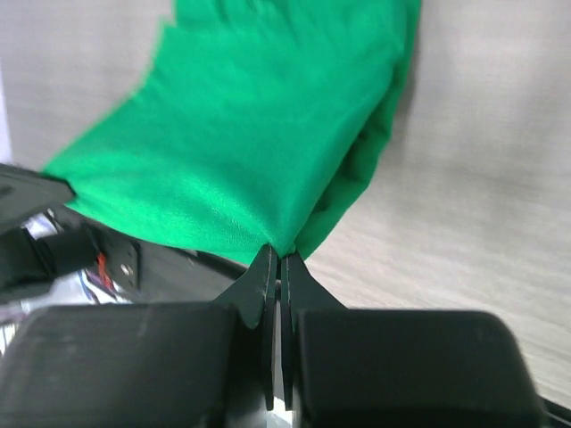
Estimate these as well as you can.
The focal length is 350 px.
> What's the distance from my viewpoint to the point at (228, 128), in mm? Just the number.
243
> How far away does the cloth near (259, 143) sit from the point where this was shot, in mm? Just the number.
223
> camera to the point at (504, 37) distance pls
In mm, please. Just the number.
194
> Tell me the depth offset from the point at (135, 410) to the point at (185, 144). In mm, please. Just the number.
208
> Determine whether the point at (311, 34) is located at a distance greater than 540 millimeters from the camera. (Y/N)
N
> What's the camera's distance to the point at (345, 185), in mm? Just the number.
230
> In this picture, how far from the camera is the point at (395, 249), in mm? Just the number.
254
